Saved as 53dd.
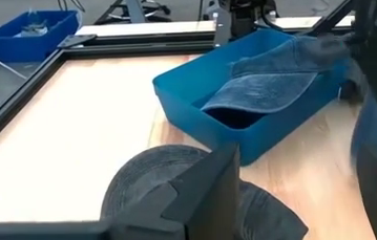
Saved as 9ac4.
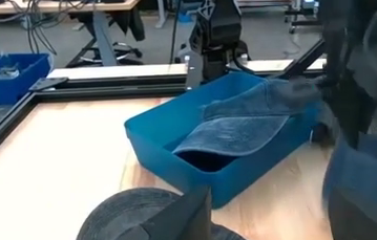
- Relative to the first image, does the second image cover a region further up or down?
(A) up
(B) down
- (A) up
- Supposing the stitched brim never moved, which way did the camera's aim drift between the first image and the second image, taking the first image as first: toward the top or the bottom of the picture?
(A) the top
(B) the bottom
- (A) the top
